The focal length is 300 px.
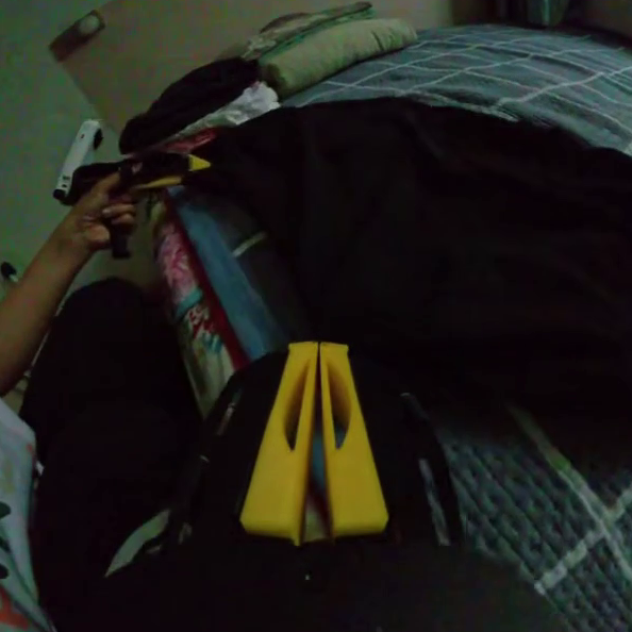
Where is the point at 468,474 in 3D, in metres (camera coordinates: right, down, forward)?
(0.105, 0.107, 0.170)

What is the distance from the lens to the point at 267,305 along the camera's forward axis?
31.4 cm

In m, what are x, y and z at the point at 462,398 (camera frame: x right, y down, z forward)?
(0.111, 0.061, 0.203)

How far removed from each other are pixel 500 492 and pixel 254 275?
320 millimetres

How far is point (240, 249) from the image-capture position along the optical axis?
38.2 cm

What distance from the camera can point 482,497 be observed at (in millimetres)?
157

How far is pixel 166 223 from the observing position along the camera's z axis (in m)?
0.535

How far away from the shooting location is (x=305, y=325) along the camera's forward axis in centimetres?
28.4

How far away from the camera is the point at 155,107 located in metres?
0.654

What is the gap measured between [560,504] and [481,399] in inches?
3.88

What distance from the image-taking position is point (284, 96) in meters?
0.770

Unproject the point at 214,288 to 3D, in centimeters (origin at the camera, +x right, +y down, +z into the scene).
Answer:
(-12.5, -3.5, 35.9)

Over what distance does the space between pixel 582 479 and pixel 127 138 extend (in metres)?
1.077

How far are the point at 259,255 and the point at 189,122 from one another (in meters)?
0.580

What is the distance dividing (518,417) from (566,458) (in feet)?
0.158

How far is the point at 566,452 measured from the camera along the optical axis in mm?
150

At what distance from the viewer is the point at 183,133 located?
26.33 inches

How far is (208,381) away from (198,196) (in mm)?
368
